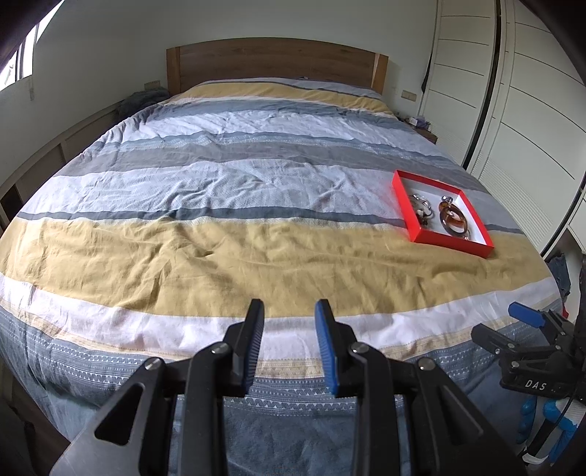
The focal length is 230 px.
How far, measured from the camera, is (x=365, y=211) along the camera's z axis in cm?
39.4

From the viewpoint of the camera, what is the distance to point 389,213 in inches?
15.60

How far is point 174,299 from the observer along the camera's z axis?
0.785 ft

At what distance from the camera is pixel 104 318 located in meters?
0.198

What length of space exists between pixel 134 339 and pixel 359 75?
2121 millimetres

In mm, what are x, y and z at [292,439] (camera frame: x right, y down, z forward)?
(2, 160, 136)

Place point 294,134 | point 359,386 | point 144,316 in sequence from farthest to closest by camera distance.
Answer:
1. point 294,134
2. point 144,316
3. point 359,386

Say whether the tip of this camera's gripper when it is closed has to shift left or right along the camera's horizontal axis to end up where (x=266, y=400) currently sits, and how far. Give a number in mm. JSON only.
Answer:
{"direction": "left", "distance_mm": 21}

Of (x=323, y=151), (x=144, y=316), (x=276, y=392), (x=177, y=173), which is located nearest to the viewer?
(x=276, y=392)

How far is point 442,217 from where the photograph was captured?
40.6cm

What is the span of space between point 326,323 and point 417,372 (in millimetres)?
47

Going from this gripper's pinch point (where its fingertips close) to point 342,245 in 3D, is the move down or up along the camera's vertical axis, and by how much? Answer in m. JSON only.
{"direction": "up", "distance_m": 0.037}

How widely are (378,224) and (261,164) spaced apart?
0.278 metres

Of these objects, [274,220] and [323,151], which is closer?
[274,220]

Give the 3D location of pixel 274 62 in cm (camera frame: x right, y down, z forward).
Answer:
(-11.9, -145.5, 133.5)

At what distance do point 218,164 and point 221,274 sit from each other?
29.9cm

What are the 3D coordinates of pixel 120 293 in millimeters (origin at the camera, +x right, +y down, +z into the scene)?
(-223, 62, 231)

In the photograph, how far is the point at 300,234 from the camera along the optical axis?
1.085 ft

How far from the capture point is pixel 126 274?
252mm

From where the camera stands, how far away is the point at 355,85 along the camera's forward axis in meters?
1.389

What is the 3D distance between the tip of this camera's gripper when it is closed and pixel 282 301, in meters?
0.123

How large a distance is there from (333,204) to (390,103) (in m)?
1.991

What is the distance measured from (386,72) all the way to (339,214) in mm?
2000

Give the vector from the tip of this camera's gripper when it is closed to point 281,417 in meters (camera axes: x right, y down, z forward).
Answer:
(-0.007, 0.114, 0.024)

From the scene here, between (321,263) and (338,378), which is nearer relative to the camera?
(338,378)

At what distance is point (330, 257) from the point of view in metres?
0.296

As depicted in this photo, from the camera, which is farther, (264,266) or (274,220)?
(274,220)
